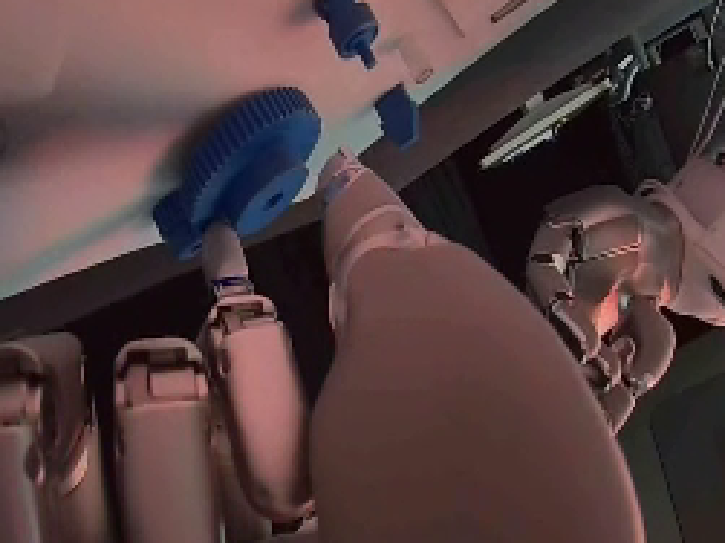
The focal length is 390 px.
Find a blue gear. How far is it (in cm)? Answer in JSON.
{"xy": [246, 171], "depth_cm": 13.4}
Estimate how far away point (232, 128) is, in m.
0.123
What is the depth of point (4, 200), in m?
0.085
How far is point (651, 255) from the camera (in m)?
0.211
